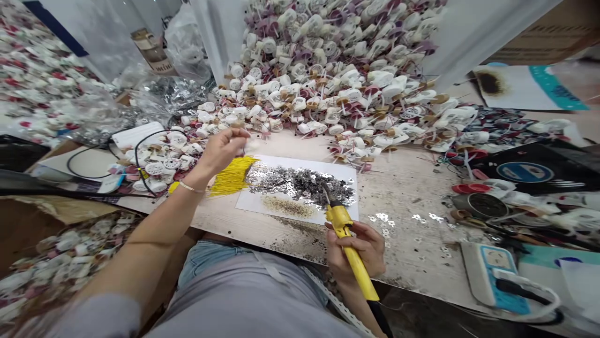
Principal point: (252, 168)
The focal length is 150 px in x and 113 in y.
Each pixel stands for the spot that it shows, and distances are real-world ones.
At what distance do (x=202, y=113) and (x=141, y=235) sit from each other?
1.498 feet

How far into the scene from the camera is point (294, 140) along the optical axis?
44.9cm

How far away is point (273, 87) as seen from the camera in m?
0.428

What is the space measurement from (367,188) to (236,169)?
33.6cm

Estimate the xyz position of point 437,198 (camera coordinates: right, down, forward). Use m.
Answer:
(0.428, 0.091, 0.337)

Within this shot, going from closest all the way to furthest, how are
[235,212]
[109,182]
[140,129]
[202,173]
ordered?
1. [202,173]
2. [235,212]
3. [109,182]
4. [140,129]

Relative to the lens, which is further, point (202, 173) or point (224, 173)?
point (224, 173)

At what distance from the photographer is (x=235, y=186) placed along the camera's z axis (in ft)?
1.281

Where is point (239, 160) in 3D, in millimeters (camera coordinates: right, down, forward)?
(-38, -28, 424)

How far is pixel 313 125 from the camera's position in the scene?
0.416 metres

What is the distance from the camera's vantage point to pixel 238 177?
39.6 cm

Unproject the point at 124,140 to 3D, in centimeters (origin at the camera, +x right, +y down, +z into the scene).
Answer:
(-39.8, -11.3, 45.3)

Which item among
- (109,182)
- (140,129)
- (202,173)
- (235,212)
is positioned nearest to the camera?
(202,173)

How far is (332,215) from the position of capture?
0.783 feet

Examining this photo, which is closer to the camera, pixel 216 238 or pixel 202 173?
pixel 202 173

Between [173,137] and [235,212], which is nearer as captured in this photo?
[235,212]

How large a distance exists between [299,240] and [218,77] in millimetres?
627

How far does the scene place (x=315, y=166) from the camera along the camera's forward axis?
402mm

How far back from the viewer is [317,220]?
331mm

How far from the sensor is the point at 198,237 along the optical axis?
48.3 cm

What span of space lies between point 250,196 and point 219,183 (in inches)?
3.76

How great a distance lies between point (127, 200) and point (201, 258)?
0.289 meters

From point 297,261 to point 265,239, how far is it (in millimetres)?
117
